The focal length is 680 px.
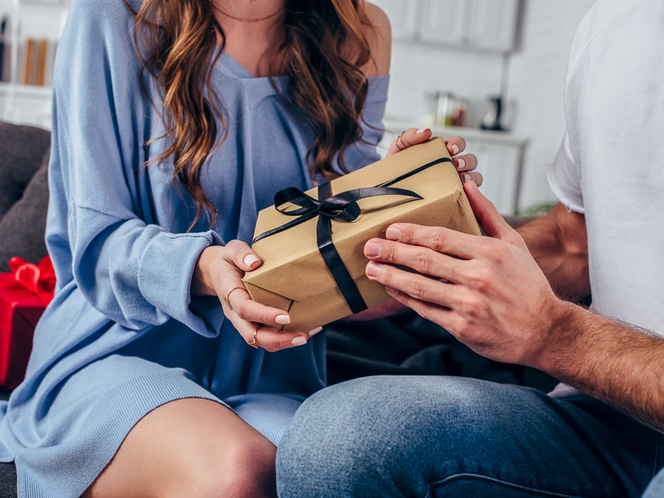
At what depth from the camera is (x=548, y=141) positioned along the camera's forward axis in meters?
4.77

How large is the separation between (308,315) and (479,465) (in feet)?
0.86

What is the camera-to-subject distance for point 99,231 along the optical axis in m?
1.04

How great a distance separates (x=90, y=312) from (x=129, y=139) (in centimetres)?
29

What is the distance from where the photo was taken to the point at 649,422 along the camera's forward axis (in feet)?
2.56

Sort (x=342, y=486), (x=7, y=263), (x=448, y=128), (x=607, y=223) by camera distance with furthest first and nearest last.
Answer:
(x=448, y=128), (x=7, y=263), (x=607, y=223), (x=342, y=486)

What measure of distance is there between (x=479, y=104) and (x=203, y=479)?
520 centimetres

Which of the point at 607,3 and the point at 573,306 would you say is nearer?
the point at 573,306

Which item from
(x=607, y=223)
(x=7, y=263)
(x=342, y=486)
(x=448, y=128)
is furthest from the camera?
(x=448, y=128)

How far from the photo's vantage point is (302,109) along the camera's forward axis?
4.05 ft

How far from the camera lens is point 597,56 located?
1160 mm

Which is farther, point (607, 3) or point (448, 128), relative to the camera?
point (448, 128)

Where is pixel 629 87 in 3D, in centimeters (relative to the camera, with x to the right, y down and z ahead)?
(48, -26, 111)

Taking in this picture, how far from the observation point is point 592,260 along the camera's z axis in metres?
1.12

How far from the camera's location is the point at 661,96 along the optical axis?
41.7 inches

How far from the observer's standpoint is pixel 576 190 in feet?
4.12

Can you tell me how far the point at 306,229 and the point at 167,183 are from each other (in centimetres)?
37

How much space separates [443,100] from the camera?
5.18 m

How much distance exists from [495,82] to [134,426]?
17.1 ft

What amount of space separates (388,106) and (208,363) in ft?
15.1

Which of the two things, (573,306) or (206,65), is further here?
(206,65)

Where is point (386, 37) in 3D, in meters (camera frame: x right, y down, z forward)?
(0.11, -0.44, 1.41)

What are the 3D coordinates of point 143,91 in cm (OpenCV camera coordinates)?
(-31, -26, 113)
